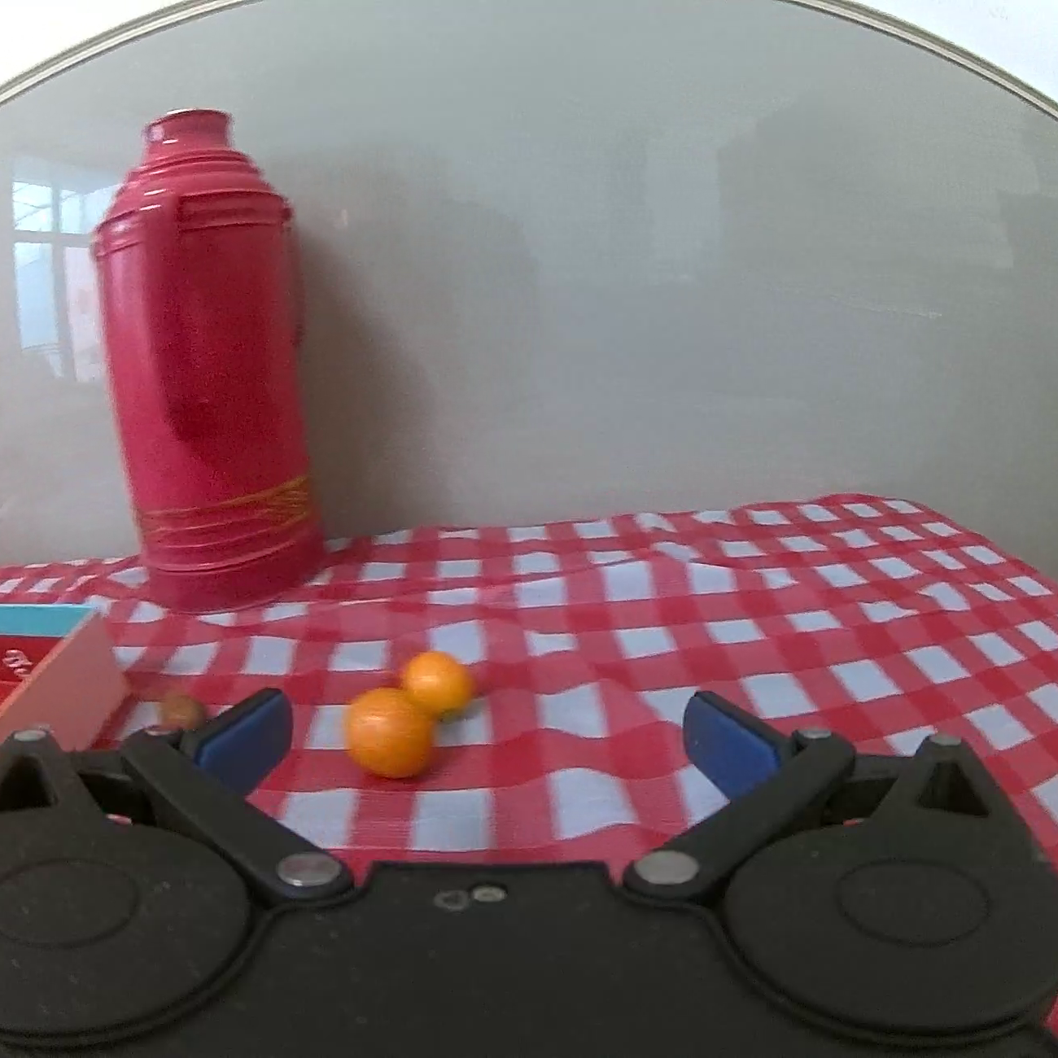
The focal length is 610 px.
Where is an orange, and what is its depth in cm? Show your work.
Location: (385, 729)
Edge pixels: (344, 733), (434, 733)
Size in pixels = 434 − 344 = 90 px
Physical size ≈ 3.6 cm
Depth = focal length × physical size / size in pixels = 610 × 3.6 / 90 = 24.4 cm
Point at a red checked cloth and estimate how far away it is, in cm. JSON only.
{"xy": [869, 615], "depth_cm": 32.7}
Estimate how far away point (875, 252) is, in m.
0.445
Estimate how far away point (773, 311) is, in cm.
47.1
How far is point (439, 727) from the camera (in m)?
0.273
